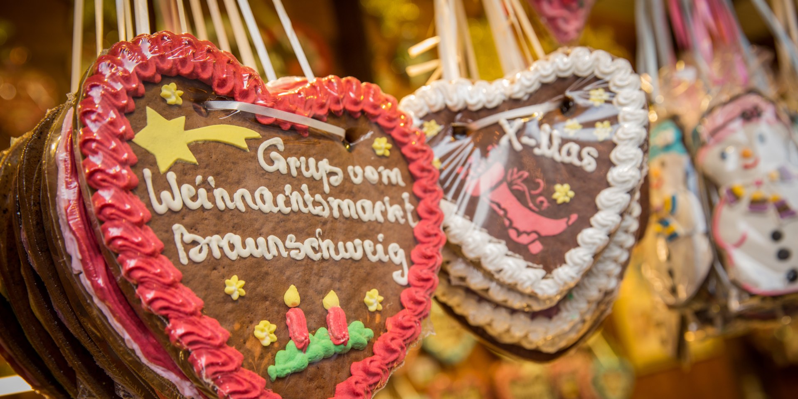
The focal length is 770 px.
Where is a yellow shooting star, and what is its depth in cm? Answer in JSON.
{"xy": [180, 139], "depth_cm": 35.9}
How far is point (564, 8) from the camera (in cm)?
65.3
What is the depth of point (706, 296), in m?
0.655
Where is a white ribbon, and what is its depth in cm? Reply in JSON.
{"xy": [277, 116], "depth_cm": 39.2}
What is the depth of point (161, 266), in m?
0.341
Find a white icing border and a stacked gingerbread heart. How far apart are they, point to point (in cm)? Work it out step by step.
White icing border: at (605, 198), depth ≈ 48.9 cm
Stacked gingerbread heart: at (536, 195), depth ≈ 49.0 cm
Offset across the image ≈ 4.3 cm
Depth offset = 49.0 − 48.9 = 0.1 cm
Distance = √(offset across the image² + depth offset²) = √(4.3² + 0.1²) = 4.3 cm
